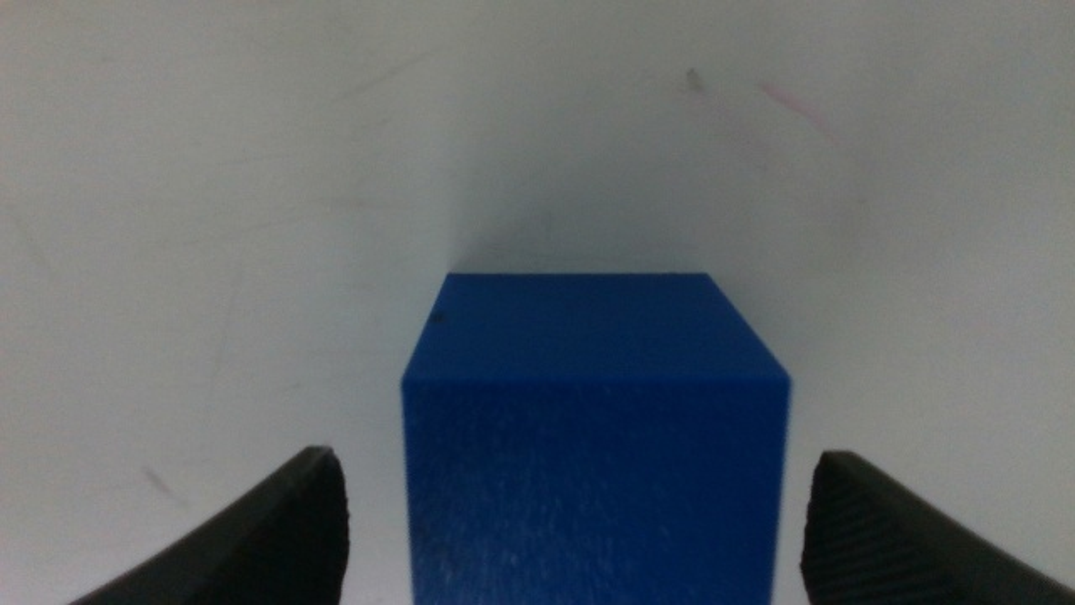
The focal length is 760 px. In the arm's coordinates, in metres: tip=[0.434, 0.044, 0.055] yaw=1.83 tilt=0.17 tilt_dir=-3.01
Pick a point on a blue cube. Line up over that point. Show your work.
Blue cube: pixel (592, 419)
Going straight down, the gripper lands at: (573, 511)
Error right in the picture ≈ 0.001 m
Error up in the picture ≈ 0.020 m
Picture right, in the arm's axes = (cos(yaw), sin(yaw)) = (cos(1.83), sin(1.83)) = (-0.256, 0.967)
Picture up, in the arm's axes = (-sin(yaw), cos(yaw)) = (-0.967, -0.256)
Move = error right × picture right + error up × picture up = 0.001 × (-0.256, 0.967) + 0.020 × (-0.967, -0.256) = (-0.020, -0.004) m
Goal = tip + move = (0.434, 0.044) + (-0.020, -0.004) = (0.414, 0.040) m
Distance to move = √((-0.020)² + (-0.004)²) = 0.02040 m
Already lined up (within 0.02 m)? 0.02040 ≥ 0.02, so no
